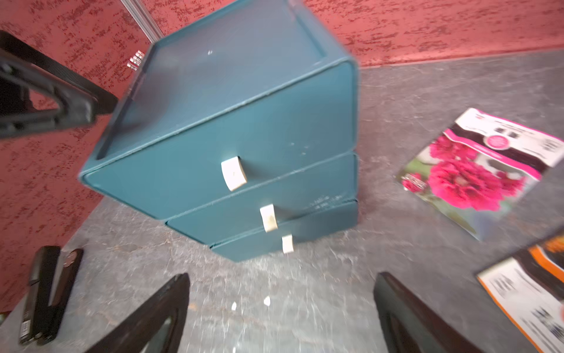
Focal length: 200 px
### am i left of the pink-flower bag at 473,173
yes

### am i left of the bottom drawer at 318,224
yes

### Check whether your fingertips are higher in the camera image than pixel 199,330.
yes

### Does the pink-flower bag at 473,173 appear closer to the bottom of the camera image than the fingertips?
no

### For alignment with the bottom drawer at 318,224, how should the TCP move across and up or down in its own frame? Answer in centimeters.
4.7cm to the right, 7.5cm down

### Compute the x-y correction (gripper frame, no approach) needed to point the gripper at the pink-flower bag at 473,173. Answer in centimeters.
25.5cm to the right, 2.8cm down

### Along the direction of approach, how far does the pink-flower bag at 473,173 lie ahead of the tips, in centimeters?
17.2cm

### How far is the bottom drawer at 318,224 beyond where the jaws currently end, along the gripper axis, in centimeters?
13.1cm

